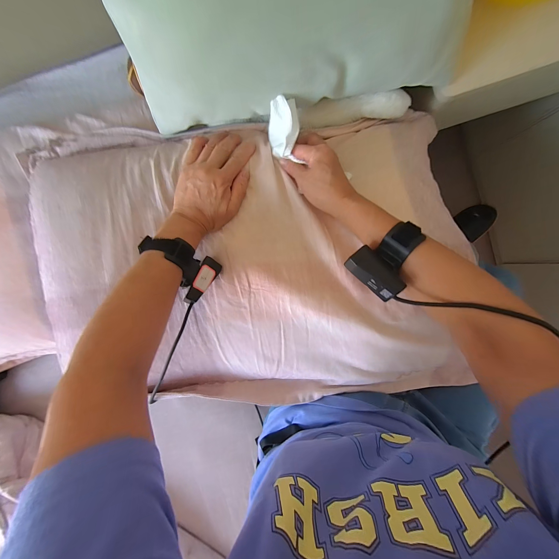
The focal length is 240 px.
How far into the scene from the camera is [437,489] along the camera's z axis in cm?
19.5

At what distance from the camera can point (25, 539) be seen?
129 millimetres

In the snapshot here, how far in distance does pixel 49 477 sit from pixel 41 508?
14 mm

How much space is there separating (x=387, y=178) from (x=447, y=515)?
386mm

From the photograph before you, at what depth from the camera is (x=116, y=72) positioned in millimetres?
475

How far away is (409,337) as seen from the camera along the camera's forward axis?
1.107 ft

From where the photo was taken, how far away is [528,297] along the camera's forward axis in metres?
0.826

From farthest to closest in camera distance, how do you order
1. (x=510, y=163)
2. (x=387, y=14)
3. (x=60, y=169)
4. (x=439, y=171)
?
1. (x=439, y=171)
2. (x=510, y=163)
3. (x=60, y=169)
4. (x=387, y=14)

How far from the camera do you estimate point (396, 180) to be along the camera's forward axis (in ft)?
1.203

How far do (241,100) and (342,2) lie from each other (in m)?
0.142

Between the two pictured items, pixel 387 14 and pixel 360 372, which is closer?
pixel 387 14

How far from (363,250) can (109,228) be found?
0.363 meters

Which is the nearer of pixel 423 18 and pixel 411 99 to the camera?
pixel 423 18

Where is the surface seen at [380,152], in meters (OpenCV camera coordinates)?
(0.162, -0.204, 0.380)

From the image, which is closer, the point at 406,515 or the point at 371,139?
the point at 406,515

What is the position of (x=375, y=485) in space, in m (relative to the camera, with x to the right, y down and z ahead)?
(0.079, 0.171, 0.197)

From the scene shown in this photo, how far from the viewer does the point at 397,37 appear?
28.6 cm

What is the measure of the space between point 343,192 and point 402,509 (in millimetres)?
319

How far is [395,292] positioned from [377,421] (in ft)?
0.683

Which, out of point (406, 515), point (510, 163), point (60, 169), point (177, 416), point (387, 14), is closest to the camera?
point (406, 515)

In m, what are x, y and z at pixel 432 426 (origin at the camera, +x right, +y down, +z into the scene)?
(0.244, 0.235, 0.380)

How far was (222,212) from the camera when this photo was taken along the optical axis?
350 millimetres

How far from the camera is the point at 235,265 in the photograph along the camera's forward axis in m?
0.369
